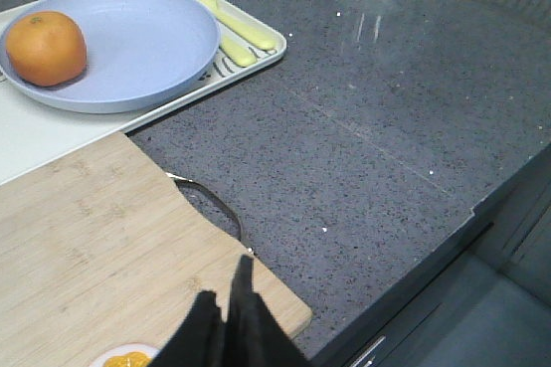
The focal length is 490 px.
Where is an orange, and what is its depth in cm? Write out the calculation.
Position in the image: (46, 47)
Edge pixels: (10, 60), (83, 35)
Size in pixels = √((83 − 10)² + (60 − 35)²) = 77 px
True size ≈ 7.1 cm
Depth = focal length × true size ÷ size in pixels = 490 × 7.1 ÷ 77 = 45.2 cm
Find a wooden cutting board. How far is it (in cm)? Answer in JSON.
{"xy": [84, 259], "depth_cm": 34.5}
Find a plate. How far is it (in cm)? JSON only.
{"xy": [149, 47], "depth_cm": 55.1}
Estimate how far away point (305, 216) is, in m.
0.393
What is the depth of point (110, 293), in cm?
32.7
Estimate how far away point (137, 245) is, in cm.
35.3
